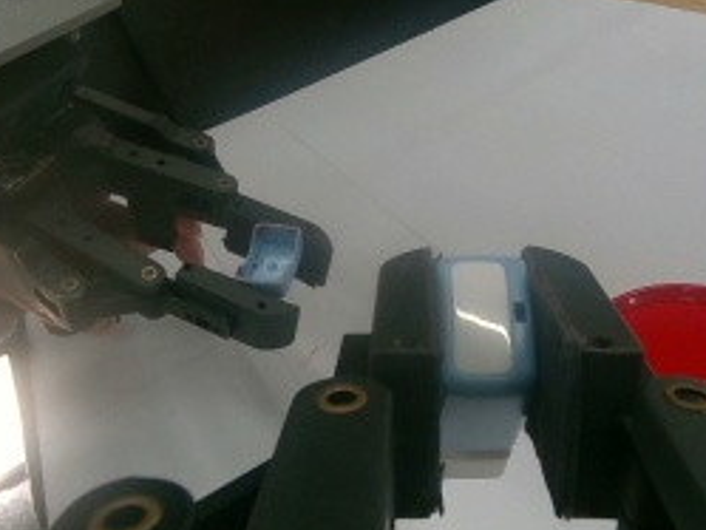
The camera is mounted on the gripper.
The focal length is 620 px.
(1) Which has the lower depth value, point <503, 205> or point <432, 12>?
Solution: point <503, 205>
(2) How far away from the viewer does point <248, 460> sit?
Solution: 9.6in
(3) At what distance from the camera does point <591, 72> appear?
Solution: 16.0in
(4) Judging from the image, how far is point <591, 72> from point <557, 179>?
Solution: 5.1in
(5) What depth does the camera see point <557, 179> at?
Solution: 12.8in
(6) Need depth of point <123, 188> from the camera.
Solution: 9.3in
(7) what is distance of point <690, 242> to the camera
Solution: 10.2in
